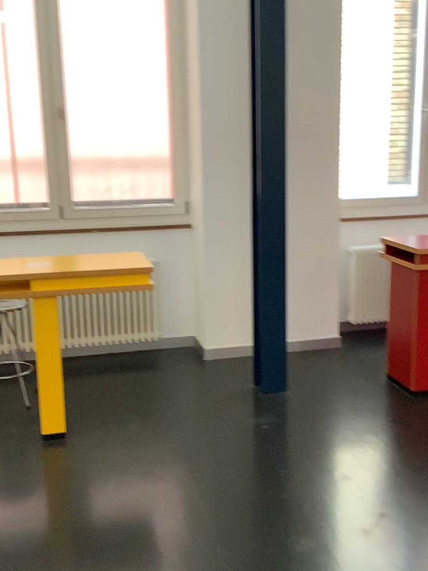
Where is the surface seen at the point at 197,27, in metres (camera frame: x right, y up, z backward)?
(-0.11, 1.69, -4.85)

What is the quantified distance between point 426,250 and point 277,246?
0.95 meters

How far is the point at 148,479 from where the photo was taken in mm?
3374

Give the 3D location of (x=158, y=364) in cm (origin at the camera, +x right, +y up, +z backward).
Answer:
(-37, -53, -500)

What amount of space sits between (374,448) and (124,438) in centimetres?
127

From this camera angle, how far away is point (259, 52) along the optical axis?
13.6 ft

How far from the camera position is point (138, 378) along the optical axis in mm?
4735

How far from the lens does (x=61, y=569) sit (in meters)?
2.71

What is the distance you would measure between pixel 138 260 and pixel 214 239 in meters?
1.17

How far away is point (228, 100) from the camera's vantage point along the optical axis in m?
4.84

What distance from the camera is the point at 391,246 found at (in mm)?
4563

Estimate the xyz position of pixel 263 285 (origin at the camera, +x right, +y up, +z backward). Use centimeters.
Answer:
(29, 0, -436)

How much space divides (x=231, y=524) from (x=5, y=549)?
34.3 inches

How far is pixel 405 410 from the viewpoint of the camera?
4.11 meters

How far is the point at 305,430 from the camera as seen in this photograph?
12.7 ft

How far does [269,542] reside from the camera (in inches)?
112
